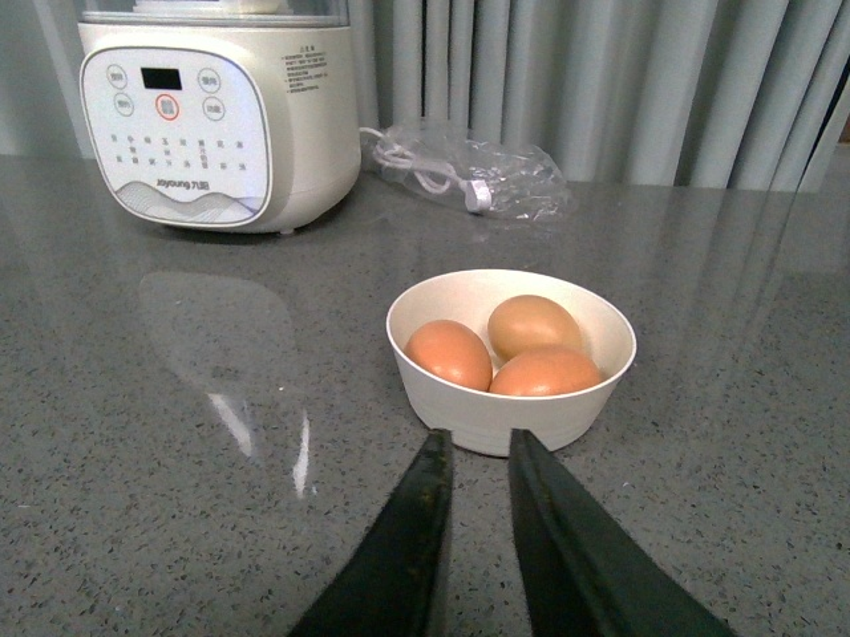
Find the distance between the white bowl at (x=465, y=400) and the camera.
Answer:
About 21.5 centimetres from the camera.
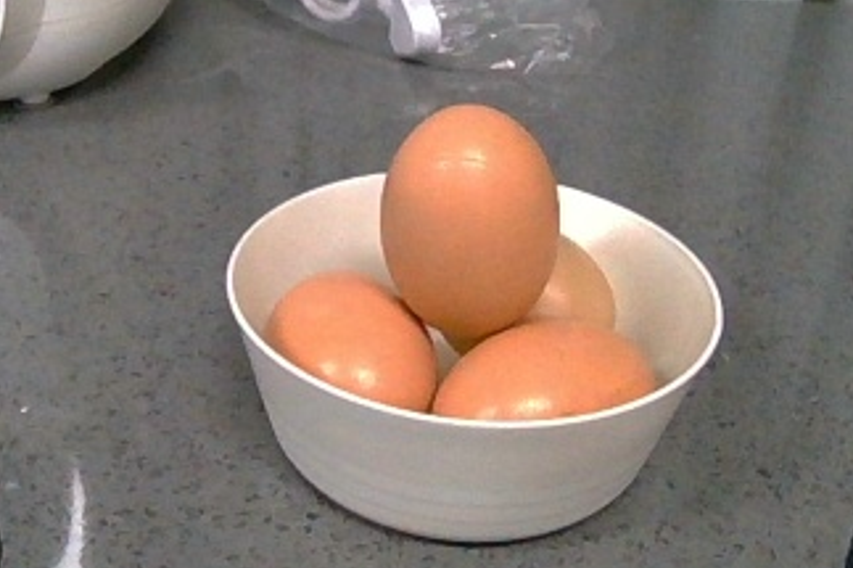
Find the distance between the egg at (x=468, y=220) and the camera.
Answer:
About 23.3 centimetres from the camera.
